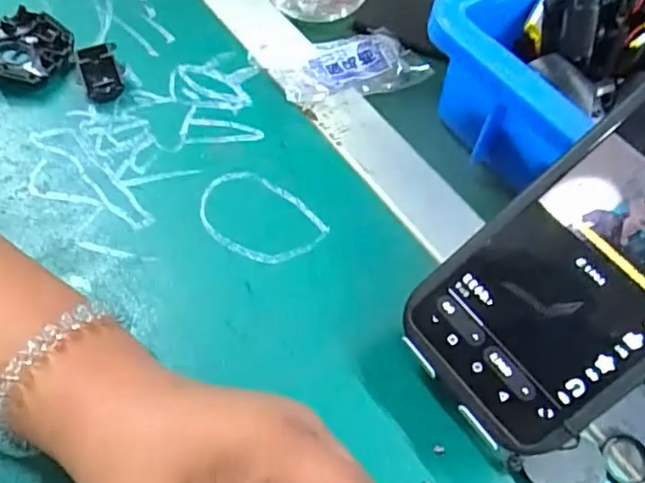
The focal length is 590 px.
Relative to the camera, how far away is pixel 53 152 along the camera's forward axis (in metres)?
0.330

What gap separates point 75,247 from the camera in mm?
301

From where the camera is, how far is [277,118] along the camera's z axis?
35.4 cm

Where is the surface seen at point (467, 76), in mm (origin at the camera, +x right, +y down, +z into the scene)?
(76, -87, 317)

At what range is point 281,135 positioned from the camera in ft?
1.141

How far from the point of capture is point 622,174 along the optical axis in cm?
24.6

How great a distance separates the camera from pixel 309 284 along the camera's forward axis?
30.4cm

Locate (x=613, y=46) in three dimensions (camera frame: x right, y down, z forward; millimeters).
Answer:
(161, -109, 338)

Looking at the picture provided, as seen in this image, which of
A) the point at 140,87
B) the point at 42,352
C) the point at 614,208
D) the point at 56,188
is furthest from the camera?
the point at 140,87

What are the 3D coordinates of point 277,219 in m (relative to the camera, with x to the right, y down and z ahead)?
(-0.025, -0.012, 0.318)

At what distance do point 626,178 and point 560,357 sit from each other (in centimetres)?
7.7

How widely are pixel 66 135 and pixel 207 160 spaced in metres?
0.084

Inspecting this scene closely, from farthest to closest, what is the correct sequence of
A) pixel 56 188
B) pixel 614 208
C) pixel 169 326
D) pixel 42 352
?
1. pixel 56 188
2. pixel 169 326
3. pixel 614 208
4. pixel 42 352

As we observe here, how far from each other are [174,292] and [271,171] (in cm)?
8.9

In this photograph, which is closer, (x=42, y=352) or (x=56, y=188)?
(x=42, y=352)

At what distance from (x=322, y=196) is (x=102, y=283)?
12.6 centimetres

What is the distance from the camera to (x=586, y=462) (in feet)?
0.880

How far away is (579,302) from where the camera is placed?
24.7 centimetres

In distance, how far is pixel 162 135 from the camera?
1.115ft

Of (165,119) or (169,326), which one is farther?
(165,119)

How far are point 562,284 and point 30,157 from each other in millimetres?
283

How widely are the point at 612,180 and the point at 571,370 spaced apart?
0.079 metres
